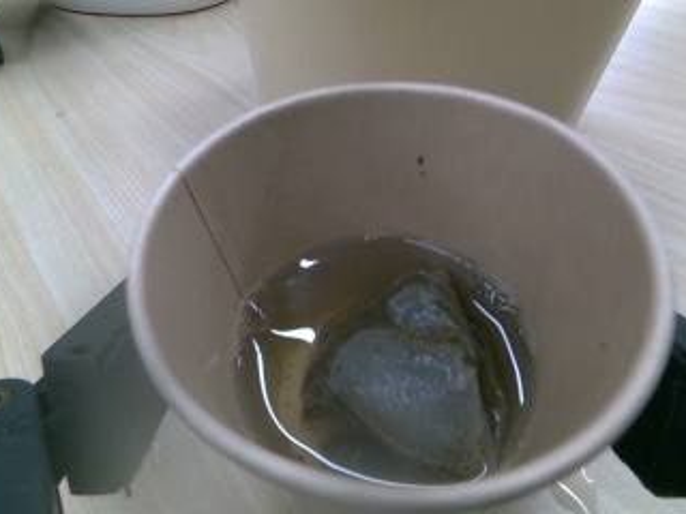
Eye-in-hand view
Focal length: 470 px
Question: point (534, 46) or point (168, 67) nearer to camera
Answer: Should be point (534, 46).

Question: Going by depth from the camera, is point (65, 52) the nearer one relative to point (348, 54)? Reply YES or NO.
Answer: NO

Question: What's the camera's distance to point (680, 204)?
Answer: I'd estimate 17.5 cm.

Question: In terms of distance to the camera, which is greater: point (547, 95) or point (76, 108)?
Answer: Looks like point (76, 108).

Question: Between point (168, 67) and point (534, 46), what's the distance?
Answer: Roughly 21.2 cm.

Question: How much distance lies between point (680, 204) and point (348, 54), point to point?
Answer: Somewhere around 13.4 cm.

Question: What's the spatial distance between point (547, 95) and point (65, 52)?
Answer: Best guess: 29.4 cm.

